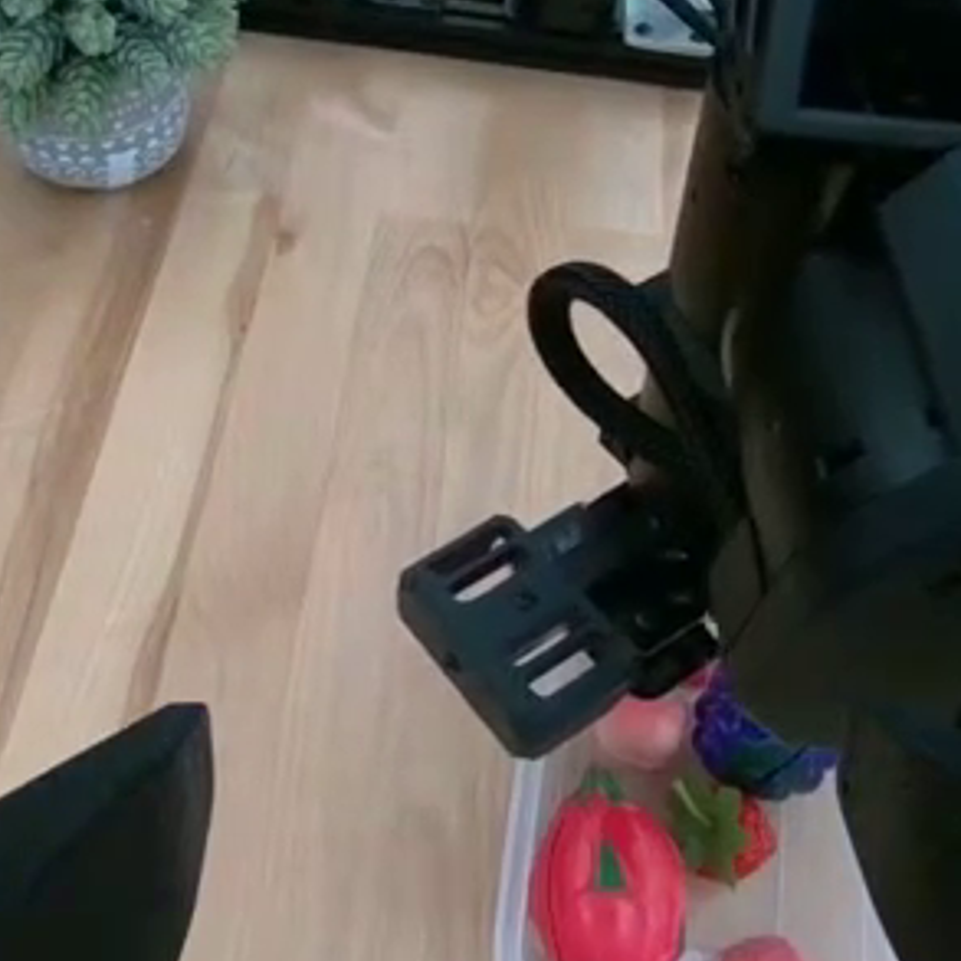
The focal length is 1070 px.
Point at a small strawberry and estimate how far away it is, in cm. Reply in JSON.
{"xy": [719, 818], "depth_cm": 34.1}
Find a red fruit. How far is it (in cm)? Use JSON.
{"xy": [608, 870], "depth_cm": 31.5}
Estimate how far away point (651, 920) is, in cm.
31.2
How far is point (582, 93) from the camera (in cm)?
57.4
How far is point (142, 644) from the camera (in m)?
0.395
